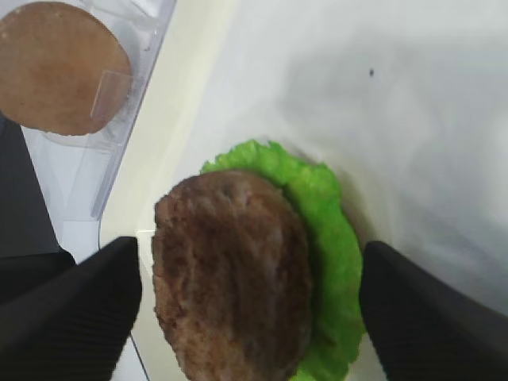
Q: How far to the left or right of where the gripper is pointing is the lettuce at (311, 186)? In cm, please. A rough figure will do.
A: 2 cm to the right, roughly.
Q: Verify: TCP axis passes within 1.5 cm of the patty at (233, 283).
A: no
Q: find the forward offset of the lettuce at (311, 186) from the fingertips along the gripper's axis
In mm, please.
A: 32 mm in the pointing direction.
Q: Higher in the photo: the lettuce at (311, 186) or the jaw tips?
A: The lettuce at (311, 186) is higher in the photo.
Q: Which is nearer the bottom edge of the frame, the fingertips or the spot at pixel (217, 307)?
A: The spot at pixel (217, 307) is nearer the bottom of the frame than the fingertips.
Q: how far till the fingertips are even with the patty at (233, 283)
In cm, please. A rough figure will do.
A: The patty at (233, 283): 2 cm.
